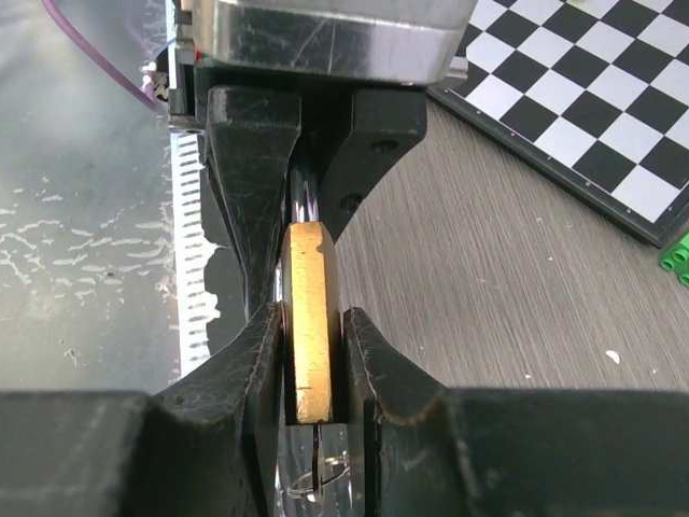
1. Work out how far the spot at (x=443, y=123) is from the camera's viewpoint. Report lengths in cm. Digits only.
43
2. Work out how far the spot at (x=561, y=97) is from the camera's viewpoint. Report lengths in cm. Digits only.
40
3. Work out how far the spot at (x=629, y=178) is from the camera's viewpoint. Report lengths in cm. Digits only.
37
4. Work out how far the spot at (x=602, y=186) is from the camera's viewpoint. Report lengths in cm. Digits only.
37
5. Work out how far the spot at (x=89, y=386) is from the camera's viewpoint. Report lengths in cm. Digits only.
36
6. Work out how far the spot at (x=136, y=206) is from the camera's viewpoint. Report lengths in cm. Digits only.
42
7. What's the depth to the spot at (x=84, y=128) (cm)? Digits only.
46
